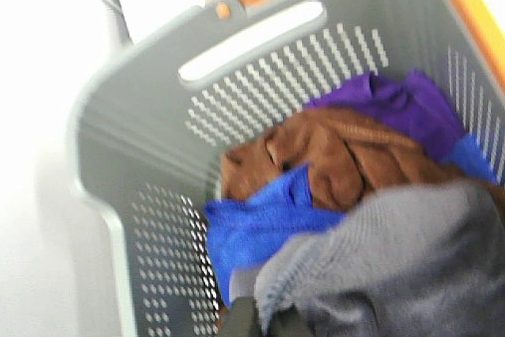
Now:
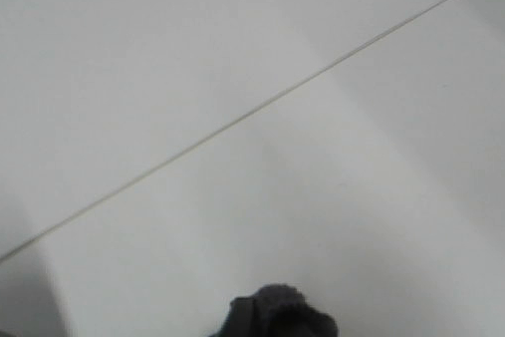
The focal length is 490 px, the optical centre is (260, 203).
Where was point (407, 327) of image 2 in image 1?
out of view
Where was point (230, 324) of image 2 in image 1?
on the gripper
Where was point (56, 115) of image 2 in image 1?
out of view
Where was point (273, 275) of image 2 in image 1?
out of view
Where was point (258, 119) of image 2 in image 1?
out of view
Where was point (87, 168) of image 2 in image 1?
out of view
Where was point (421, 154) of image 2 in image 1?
out of view
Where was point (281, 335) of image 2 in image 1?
on the gripper
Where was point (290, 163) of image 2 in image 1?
out of view
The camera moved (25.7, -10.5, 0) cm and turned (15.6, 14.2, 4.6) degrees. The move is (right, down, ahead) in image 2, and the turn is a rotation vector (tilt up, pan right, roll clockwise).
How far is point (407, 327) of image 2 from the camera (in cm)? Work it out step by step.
Match in image 1: out of view, so can't triangulate
Estimated depth: about 40.3 cm
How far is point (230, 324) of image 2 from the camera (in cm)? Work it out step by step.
Match in image 1: it moves with the camera, so can't triangulate
Estimated depth: about 10.1 cm
